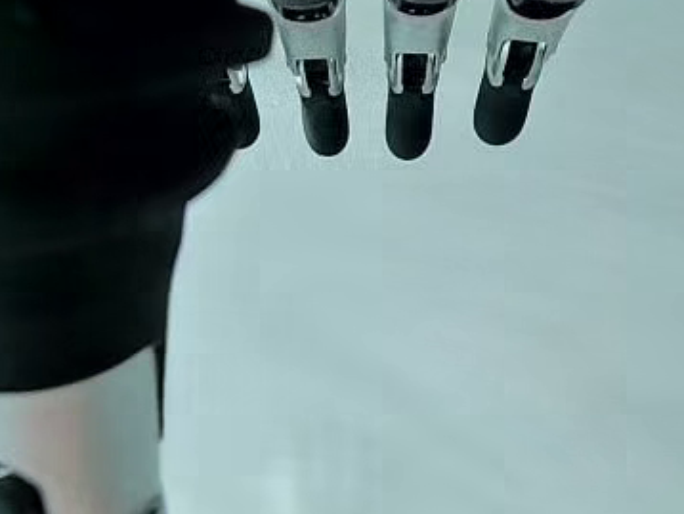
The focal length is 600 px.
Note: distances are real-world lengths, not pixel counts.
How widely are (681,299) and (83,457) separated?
349 mm

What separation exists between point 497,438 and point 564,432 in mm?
34

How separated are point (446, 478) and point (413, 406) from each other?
3.9 cm

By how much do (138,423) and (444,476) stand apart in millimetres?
225

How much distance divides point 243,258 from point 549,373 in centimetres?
18.1

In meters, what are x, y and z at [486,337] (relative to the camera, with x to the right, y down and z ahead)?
(0.079, 0.044, 0.326)

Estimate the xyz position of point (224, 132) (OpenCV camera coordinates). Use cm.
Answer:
(-1.4, -1.5, 7.5)

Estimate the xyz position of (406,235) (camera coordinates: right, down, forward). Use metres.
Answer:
(0.039, -0.012, 0.362)

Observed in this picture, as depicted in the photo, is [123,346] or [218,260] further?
[218,260]

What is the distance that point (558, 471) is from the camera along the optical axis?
0.941 ft

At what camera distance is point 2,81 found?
0.049 meters

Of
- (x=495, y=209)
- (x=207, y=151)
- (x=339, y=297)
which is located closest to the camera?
(x=207, y=151)

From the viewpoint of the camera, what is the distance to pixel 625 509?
0.277 metres

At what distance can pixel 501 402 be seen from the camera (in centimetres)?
30.5

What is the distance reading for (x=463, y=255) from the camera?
0.356m

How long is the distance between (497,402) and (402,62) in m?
0.200

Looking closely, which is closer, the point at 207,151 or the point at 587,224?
the point at 207,151

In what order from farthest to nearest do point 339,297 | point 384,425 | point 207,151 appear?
point 339,297, point 384,425, point 207,151

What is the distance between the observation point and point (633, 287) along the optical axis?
0.347 meters

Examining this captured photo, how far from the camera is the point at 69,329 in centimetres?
6.7

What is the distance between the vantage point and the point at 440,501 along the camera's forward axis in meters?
0.277

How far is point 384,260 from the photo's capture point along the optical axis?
35.2 centimetres

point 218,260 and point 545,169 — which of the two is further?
point 545,169
